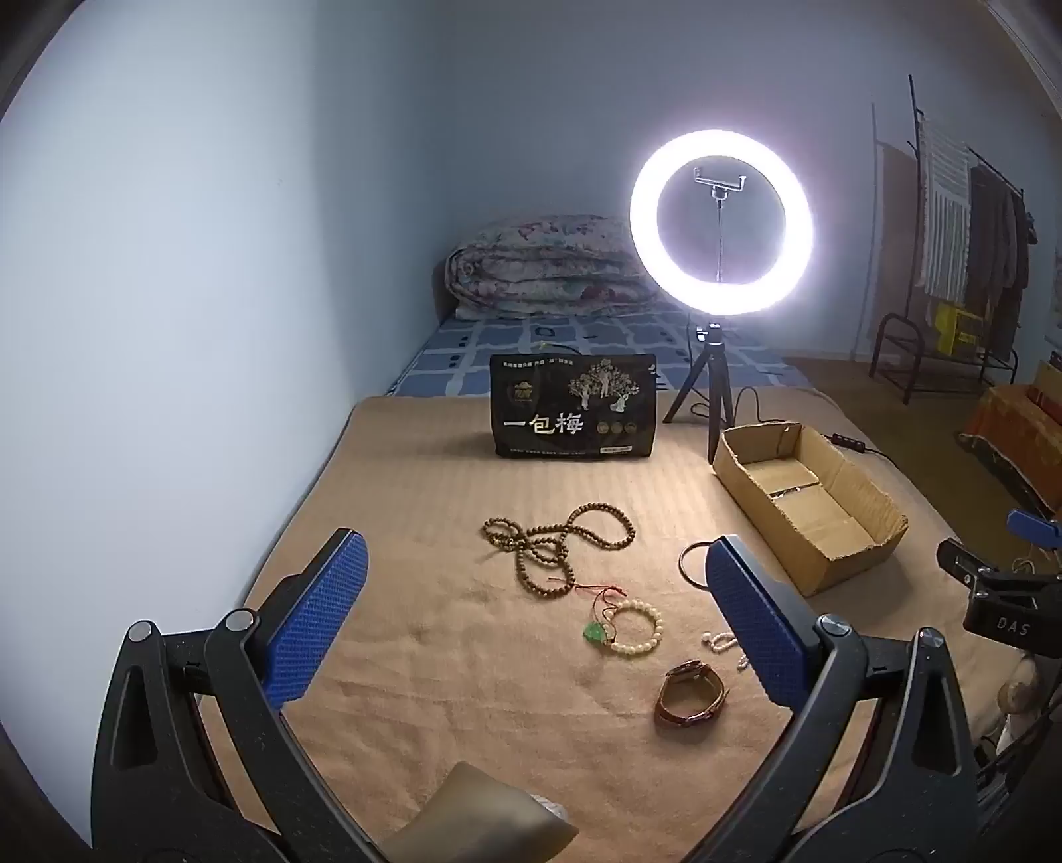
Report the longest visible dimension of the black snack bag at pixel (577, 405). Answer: about 0.238m
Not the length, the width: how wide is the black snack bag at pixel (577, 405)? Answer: about 0.148m
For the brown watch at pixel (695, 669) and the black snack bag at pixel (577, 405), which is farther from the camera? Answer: the black snack bag
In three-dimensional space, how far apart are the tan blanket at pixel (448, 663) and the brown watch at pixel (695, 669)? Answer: about 0.218m
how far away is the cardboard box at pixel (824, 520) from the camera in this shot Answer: about 0.430m
